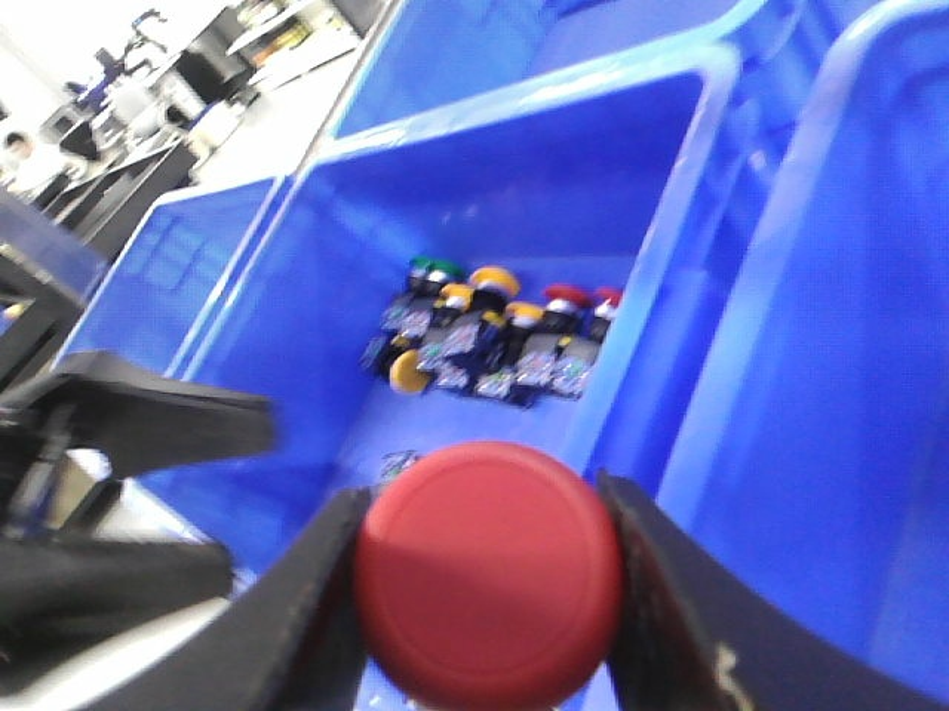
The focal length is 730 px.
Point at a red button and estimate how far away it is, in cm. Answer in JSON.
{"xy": [490, 563], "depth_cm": 10.0}
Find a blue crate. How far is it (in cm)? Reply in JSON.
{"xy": [808, 470], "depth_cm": 27.8}
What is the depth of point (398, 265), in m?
0.709
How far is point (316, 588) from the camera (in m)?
0.083
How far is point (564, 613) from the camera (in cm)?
9.5
